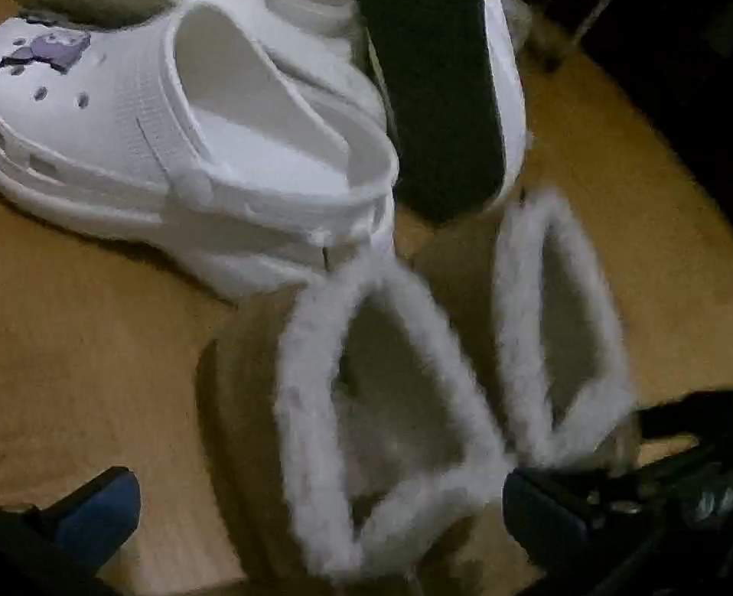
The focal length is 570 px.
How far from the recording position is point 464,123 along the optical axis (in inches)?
12.51

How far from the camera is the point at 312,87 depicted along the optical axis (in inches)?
11.69

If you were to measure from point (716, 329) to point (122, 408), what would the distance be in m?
0.576

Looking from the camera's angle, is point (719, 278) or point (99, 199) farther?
point (719, 278)

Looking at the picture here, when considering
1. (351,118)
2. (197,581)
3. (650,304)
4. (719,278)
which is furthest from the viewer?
(719,278)

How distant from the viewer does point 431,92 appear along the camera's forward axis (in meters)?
0.315

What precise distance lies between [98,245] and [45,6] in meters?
0.151

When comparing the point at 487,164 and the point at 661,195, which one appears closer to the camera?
the point at 487,164

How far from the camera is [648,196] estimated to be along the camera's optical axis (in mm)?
644

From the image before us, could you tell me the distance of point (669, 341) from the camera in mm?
470

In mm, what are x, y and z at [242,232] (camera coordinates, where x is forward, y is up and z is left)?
(248, 30, 54)

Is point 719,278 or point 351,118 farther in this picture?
point 719,278

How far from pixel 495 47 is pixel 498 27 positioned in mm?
17

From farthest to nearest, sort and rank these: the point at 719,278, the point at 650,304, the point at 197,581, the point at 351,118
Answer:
the point at 719,278
the point at 650,304
the point at 351,118
the point at 197,581

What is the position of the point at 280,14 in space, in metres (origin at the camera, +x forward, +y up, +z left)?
(0.350, 0.193, 0.054)

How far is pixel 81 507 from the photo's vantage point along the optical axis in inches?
3.93

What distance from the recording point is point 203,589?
0.204 metres

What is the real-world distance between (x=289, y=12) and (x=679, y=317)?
43.9 cm

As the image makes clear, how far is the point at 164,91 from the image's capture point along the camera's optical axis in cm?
22.4

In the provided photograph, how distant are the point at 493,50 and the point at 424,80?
0.047 m

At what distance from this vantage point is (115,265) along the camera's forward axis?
0.901 feet

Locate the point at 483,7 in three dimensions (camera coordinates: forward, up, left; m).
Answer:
(0.297, 0.169, -0.070)

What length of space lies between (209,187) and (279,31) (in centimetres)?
11.8
